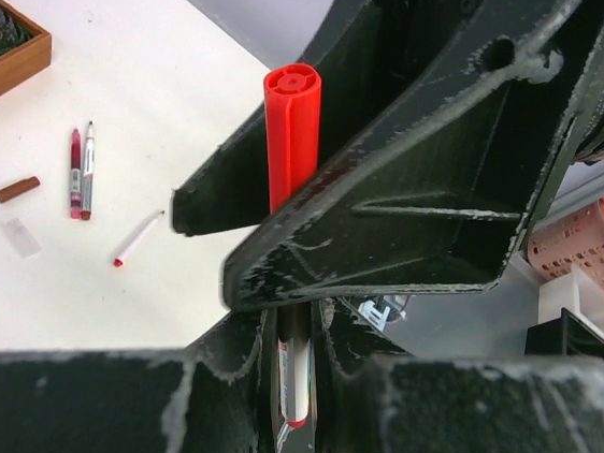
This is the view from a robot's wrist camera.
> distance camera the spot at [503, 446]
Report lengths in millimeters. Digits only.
30
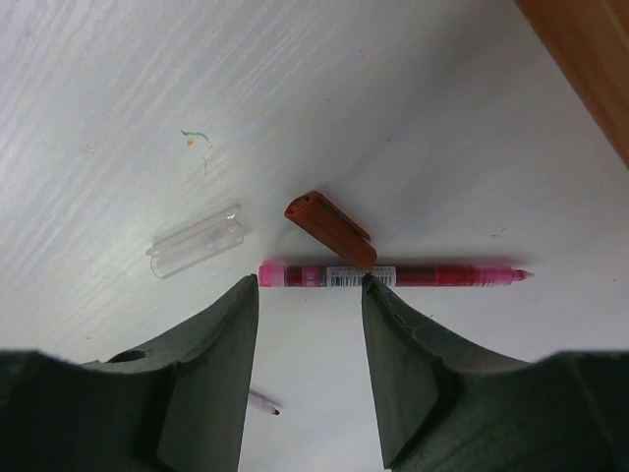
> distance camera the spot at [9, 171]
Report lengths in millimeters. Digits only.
138
